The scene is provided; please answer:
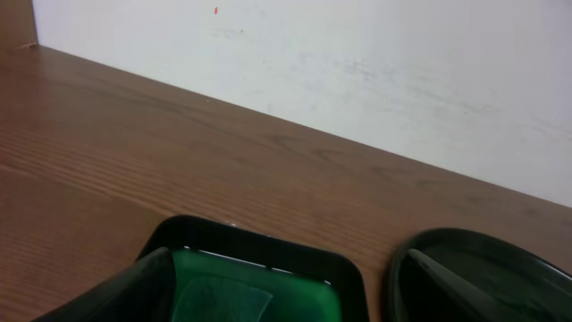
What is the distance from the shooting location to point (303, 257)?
285 millimetres

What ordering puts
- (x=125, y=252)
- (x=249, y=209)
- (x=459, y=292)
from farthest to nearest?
(x=249, y=209), (x=125, y=252), (x=459, y=292)

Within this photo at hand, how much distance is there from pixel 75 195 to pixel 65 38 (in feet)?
1.464

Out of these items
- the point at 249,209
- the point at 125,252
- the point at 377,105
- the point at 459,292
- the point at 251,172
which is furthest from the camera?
the point at 377,105

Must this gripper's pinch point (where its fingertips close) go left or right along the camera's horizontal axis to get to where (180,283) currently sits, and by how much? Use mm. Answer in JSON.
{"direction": "left", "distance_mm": 89}

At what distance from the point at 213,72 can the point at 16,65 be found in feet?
1.070

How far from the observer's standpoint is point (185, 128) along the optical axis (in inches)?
18.72

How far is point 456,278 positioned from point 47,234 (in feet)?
1.047

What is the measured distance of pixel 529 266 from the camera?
40.4 centimetres

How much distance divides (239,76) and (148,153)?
0.857 feet

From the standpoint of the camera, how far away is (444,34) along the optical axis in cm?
51.1

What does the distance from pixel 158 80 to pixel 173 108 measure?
0.409 feet

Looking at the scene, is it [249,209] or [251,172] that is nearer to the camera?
[249,209]

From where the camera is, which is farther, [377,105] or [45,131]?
[377,105]

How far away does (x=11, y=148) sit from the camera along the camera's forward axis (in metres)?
0.329

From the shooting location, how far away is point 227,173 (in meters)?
0.405

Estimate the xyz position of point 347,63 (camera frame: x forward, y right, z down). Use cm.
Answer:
(54.9, 11.2, -18.6)

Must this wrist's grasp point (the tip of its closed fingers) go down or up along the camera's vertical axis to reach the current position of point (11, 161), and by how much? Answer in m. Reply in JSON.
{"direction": "up", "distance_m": 0.033}

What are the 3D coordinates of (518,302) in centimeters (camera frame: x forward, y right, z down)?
(34.6, 27.8, 17.1)

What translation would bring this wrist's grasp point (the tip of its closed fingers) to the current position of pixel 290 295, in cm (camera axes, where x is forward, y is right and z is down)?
(17.0, 0.3, 9.0)

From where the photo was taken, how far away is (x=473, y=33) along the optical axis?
0.507 meters

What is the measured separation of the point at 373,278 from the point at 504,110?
0.476 meters

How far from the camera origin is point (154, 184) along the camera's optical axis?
348mm

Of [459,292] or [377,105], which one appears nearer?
[459,292]

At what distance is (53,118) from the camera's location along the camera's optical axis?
1.308 ft

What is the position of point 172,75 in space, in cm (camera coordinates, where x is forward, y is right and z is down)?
(59.1, -23.7, -17.5)

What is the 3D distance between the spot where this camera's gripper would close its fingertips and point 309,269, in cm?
20.6
